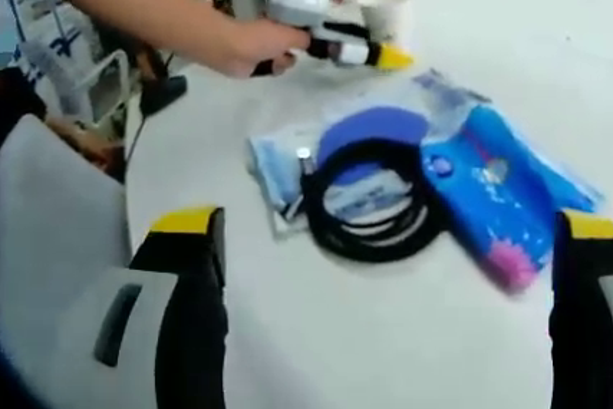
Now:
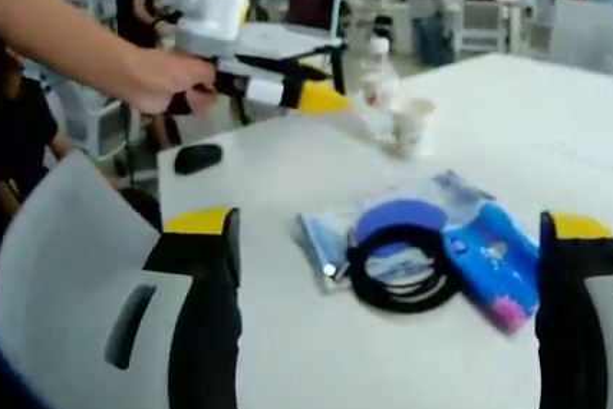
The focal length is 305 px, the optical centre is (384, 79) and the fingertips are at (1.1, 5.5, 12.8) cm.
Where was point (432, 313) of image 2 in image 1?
[410, 260]
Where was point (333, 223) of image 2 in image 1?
[290, 144]
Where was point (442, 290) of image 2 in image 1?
[423, 229]
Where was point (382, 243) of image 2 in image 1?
[346, 166]
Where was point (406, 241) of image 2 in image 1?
[377, 162]
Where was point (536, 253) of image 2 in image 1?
[545, 175]
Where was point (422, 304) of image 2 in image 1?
[397, 250]
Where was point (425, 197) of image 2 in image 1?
[402, 103]
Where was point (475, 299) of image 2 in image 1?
[466, 242]
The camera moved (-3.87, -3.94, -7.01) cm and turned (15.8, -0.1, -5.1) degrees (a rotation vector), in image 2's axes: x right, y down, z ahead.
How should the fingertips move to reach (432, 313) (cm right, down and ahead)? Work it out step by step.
Match in image 1: (410, 260)
Lens distortion: too large to triangulate
Depth ≈ 20.9 cm
Right of the camera ≈ 4.3 cm
Down from the camera ≈ 20.7 cm
From the fingertips = (right, down, depth) − fingertips = (4.3, 20.7, 20.9) − (1.1, 5.5, 12.8) = (3.2, 15.2, 8.1) cm
Between the fingers? no
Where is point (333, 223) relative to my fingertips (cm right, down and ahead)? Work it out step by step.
Match in image 1: (290, 144)
Lens distortion: noticeable, but triangulation still works here
Corrected for the turn = (290, 144) rotated by (-15.8, 0.1, 5.1) degrees = (271, 230)
Shift in x = 271 − 333 = -62 px
Pixels from centre = 271 − 384 = -113 px
Depth = (focal length × move right − pixels from centre × move ahead) ÷ shift = (305 × (-3.87) − (-113) × (-7.01)) ÷ (-62) = (-1180.35 − 792.13) ÷ (-62) = -1972.48 ÷ (-62) = 31.8 cm
Right of the camera ≈ -5.8 cm
Down from the camera ≈ 16.4 cm
From the fingertips = (right, down, depth) − fingertips = (-5.8, 16.4, 31.8) − (1.1, 5.5, 12.8) = (-6.9, 10.9, 19.0) cm
Between the fingers? no
